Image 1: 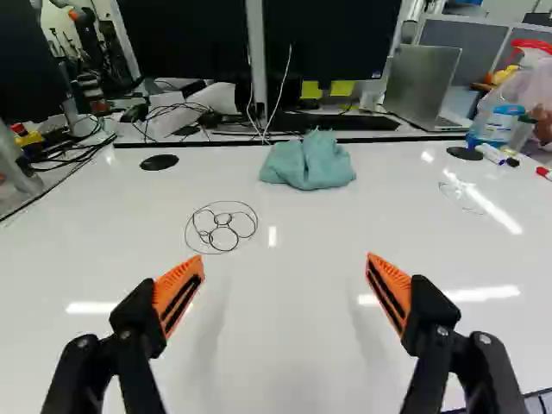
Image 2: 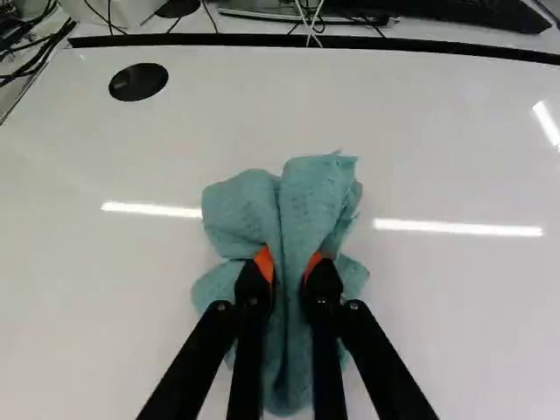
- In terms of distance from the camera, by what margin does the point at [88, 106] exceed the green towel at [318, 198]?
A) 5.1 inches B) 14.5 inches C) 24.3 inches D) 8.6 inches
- A
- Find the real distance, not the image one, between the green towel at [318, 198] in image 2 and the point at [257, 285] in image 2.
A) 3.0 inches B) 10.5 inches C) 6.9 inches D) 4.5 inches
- A
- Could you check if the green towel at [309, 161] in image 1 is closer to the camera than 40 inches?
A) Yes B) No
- A
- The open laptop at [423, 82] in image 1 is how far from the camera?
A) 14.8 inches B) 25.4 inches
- B
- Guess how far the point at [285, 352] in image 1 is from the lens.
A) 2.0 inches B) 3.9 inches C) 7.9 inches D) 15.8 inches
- C
